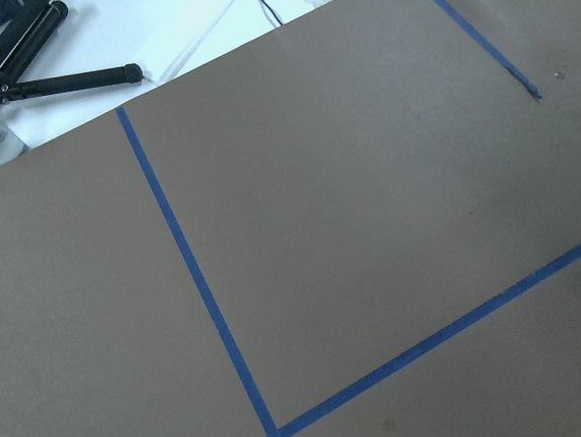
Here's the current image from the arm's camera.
**Question:** How far is the point at [425, 40] from where the picture was taken?
**Answer:** about 55.4 cm

**Question:** How far is the point at [553, 318] from where the picture was taken?
**Answer:** about 41.2 cm

**Question:** How far is the point at [250, 348] from where the picture was taken?
**Answer:** about 42.7 cm

**Question:** How far is the point at [373, 62] from where the picture was taken?
**Answer:** about 54.8 cm

